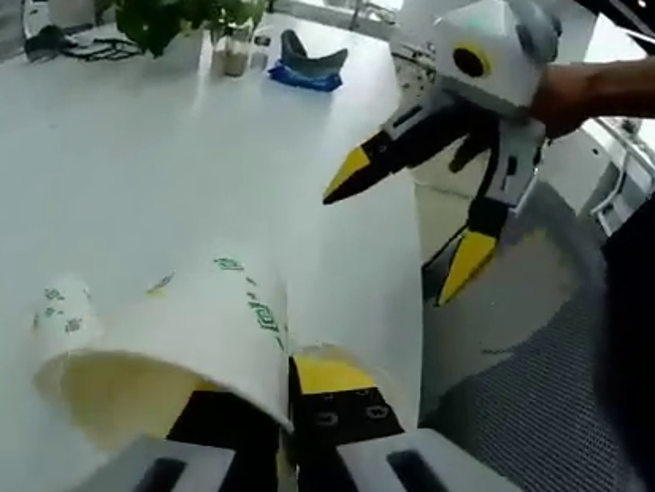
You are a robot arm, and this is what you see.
Measured from the camera, the farther of the point at (102, 92) and the point at (291, 65) is the point at (291, 65).
The depth of the point at (88, 205) is 31.8 cm.
Of the point at (61, 107) and the point at (306, 249), the camera is closer to the point at (306, 249).
Of the point at (337, 46) and the point at (408, 269), the one sitting further away is the point at (337, 46).
The distance of the point at (337, 46) from the point at (408, 269) is about 114.0 cm.
The 3D distance between the point at (291, 65) and the point at (102, 92) comes to 43.9 cm.
